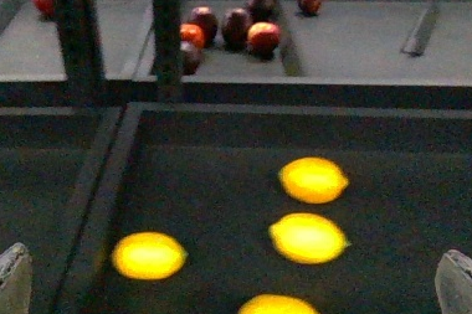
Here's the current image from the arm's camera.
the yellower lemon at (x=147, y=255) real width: 6.0 centimetres
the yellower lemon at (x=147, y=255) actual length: 9.1 centimetres
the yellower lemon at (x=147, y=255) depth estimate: 60.2 centimetres
